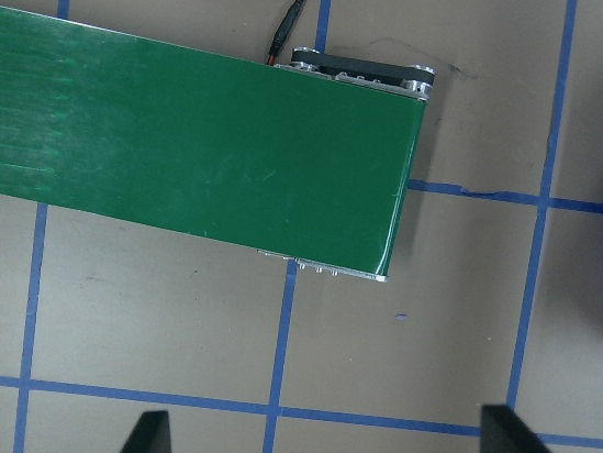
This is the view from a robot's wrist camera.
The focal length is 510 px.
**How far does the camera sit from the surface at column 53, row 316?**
49 centimetres

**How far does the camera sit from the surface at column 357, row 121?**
42 centimetres

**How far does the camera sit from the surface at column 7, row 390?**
49 centimetres

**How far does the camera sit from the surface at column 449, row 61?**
50 centimetres

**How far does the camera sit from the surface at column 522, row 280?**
52 centimetres

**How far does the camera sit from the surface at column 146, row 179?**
42 centimetres

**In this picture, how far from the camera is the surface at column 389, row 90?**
42 centimetres

